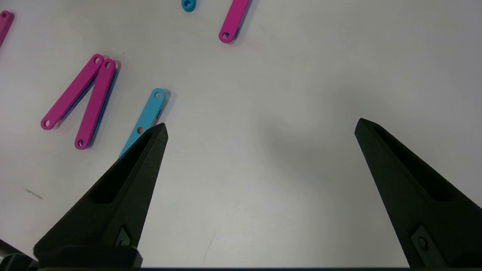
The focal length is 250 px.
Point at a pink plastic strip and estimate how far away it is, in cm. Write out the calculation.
Pixel: (61, 107)
Endpoints: (44, 129), (102, 56)
Apparent size = sqrt((102 - 44)**2 + (129 - 56)**2) = 93 px
Actual size ~ 12.9 cm
Depth = focal length * actual size / apparent size = 250 * 12.9 / 93 = 34.7 cm
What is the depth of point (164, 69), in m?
0.332
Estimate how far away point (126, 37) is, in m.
0.350
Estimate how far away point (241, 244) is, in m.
0.281
